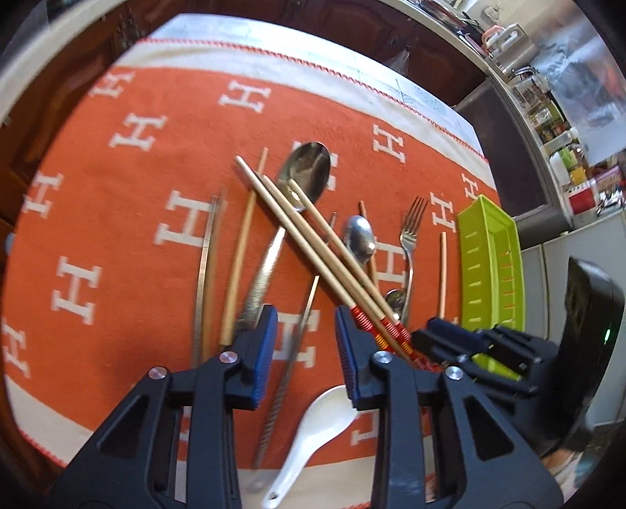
Prompt: 23 centimeters: is the spot at column 222, row 343 farther than that from the camera?
[A] Yes [B] No
Response: B

Prompt: Out of the spot at column 292, row 322 and the spot at column 254, row 362, which is closer in?
[A] the spot at column 292, row 322 [B] the spot at column 254, row 362
Response: B

Prompt: Need depth of the spot at column 253, row 50 from the camera.
[A] 24.3 centimeters [B] 38.0 centimeters [C] 59.3 centimeters
Response: A

Prompt: For this image, determine the depth of the spot at column 228, row 399.
[A] 1.6 centimeters [B] 6.4 centimeters [C] 3.2 centimeters
Response: B

